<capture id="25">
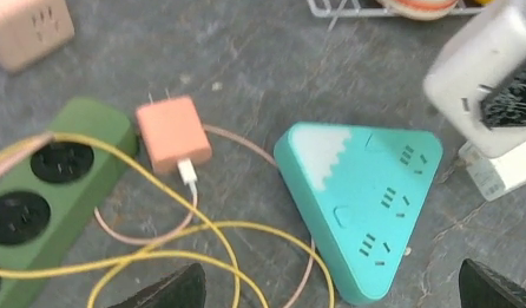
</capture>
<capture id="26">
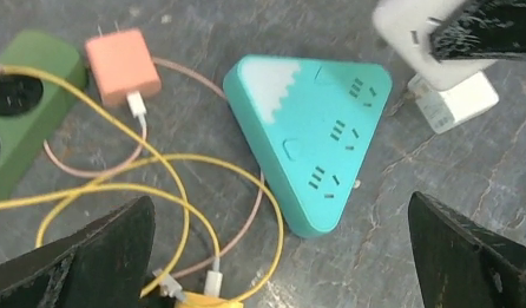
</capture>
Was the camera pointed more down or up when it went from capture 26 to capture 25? up
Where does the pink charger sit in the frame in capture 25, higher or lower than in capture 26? lower
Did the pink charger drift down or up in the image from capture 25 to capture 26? up
